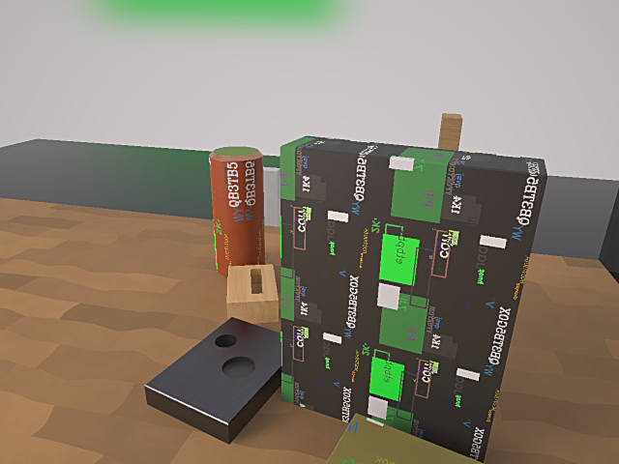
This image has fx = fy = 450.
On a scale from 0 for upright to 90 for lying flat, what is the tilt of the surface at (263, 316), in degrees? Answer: 0
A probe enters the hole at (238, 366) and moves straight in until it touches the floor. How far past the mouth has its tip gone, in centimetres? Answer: 0.4
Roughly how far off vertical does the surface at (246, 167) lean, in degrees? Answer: 0
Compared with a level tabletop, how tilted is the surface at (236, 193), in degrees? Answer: 90
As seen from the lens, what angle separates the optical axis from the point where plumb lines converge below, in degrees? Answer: 68
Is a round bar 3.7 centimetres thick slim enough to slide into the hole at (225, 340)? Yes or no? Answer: No.
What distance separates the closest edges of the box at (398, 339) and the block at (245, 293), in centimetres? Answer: 7.1
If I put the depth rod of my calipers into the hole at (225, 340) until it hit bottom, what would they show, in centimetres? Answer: 0.7
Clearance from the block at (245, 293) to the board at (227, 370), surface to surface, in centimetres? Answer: 1.2
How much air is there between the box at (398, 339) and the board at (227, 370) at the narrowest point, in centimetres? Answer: 0.6
